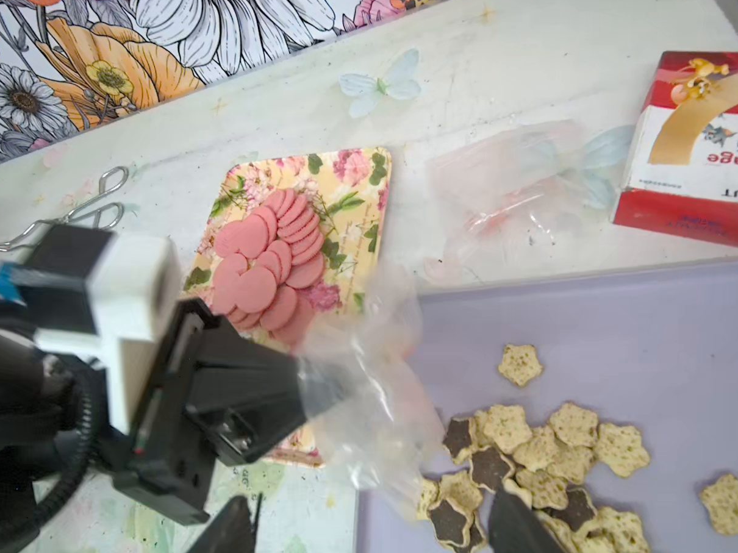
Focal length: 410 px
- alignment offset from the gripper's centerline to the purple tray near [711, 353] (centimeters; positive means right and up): [22, -8]
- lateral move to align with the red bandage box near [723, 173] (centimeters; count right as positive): 24
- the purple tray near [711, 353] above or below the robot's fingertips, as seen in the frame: above
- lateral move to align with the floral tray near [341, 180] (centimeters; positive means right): -4
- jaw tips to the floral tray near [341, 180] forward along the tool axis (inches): 15
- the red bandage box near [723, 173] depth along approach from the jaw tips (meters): 0.22
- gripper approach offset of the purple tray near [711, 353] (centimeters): 16
